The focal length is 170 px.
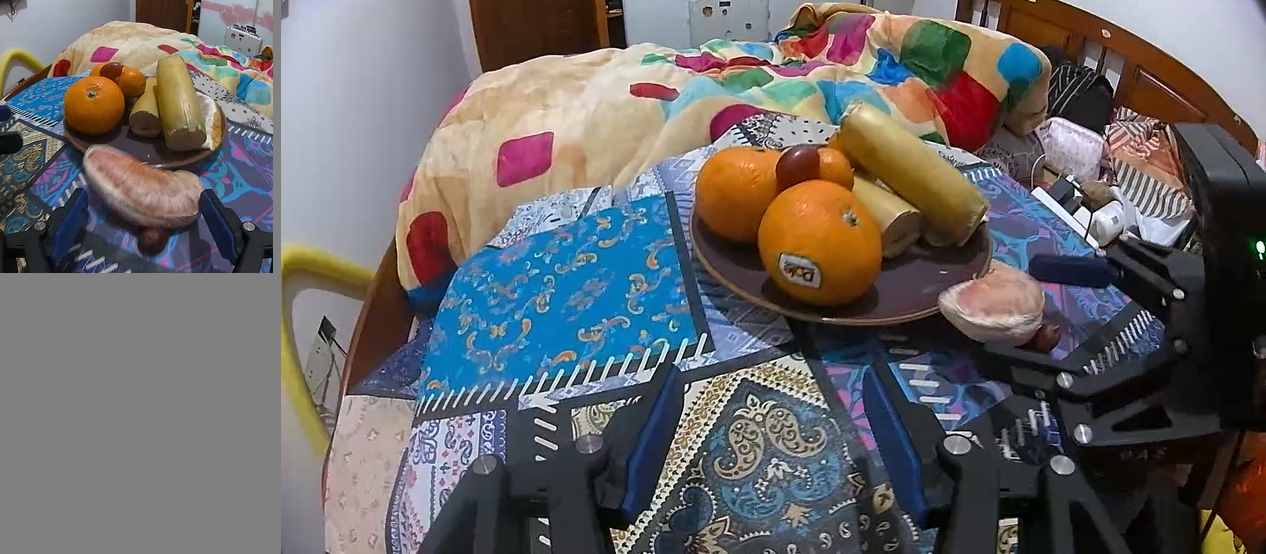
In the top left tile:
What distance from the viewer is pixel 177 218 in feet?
0.33

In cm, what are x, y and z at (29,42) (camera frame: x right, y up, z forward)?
(-85.1, 76.0, 100.7)

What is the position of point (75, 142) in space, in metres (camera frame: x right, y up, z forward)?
(-0.056, -0.005, 0.151)

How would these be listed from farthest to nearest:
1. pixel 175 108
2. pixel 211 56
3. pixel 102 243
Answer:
pixel 211 56, pixel 175 108, pixel 102 243

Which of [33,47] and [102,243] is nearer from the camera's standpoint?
[102,243]

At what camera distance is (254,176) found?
0.14m

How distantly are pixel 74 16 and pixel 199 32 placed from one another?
135.5 cm

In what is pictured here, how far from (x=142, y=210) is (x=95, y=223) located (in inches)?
1.70

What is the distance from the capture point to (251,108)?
264 millimetres

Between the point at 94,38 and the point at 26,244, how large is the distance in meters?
0.76

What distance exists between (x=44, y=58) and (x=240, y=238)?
1617mm

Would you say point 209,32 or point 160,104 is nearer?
point 160,104

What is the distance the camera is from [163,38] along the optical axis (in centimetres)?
71.7

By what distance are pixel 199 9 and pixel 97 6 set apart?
1172 mm

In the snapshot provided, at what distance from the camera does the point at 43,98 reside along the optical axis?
0.897ft

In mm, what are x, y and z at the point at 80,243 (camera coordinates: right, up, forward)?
(-41, -77, 102)

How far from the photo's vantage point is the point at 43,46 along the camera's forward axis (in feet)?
3.81

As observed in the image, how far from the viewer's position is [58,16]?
1.15 metres

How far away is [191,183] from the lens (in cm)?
11.9

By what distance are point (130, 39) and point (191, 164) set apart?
2.104 ft

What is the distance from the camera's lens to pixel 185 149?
0.469ft

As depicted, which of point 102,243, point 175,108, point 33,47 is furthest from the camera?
point 33,47

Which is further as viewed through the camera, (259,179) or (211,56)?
(211,56)
